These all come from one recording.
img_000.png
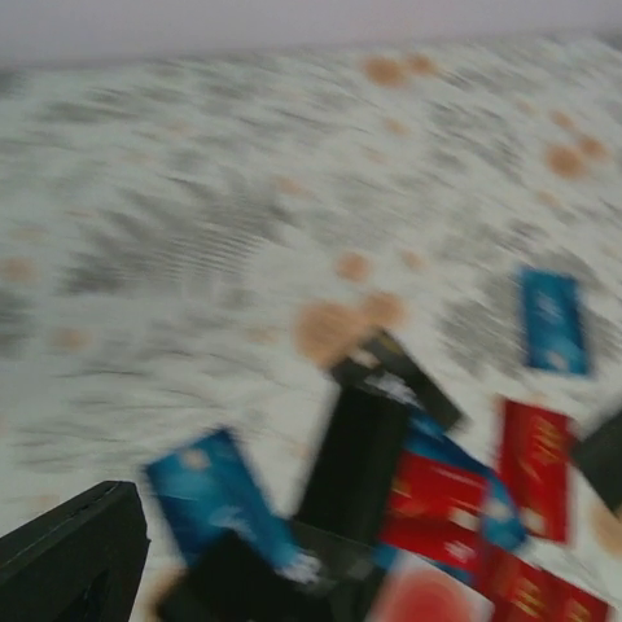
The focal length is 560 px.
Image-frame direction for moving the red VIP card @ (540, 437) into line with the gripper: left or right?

Left.

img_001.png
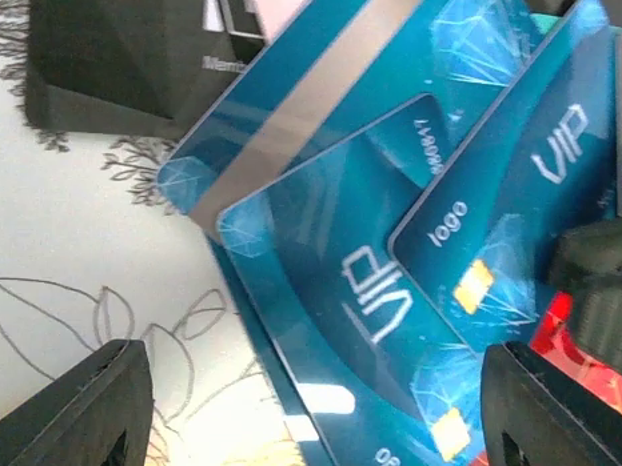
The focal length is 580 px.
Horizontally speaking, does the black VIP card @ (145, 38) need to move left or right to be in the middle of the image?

Right.

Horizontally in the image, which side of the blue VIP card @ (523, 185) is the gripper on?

Left.

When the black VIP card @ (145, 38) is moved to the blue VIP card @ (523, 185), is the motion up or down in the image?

Down.

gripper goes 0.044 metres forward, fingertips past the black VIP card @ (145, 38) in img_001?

Yes.

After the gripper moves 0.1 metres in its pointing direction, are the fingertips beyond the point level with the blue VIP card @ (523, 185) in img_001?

Yes.

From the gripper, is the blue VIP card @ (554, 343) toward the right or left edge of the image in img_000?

Right.

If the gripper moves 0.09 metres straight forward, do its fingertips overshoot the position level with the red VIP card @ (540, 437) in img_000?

No.

